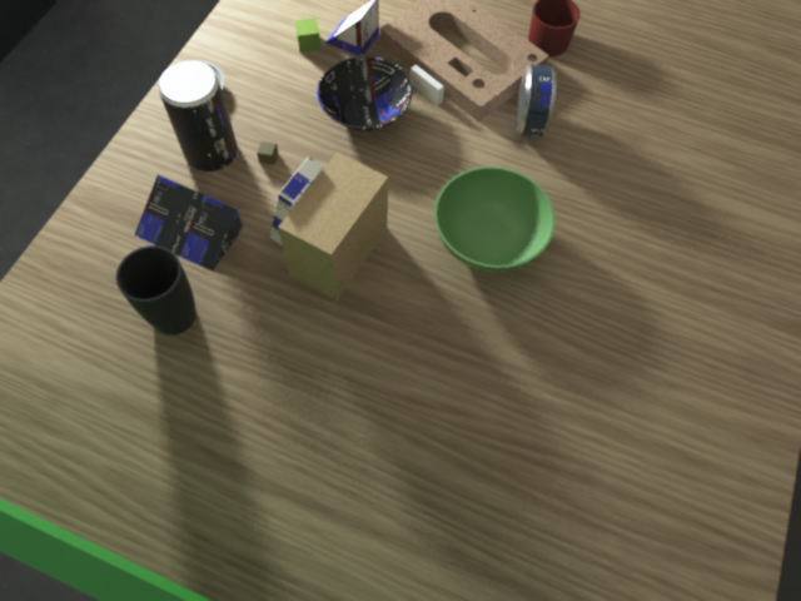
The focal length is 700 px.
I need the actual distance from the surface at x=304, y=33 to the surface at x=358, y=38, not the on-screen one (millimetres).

about 72 millimetres

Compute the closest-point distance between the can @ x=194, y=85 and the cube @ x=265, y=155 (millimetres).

about 29 millimetres

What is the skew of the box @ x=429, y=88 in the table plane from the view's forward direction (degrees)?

about 46°

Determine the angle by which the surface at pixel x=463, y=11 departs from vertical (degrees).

about 89°

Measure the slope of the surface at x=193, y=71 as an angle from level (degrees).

about 0°

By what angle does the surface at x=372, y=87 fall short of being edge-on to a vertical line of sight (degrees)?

about 44°

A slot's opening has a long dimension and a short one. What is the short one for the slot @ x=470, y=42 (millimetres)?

about 41 millimetres

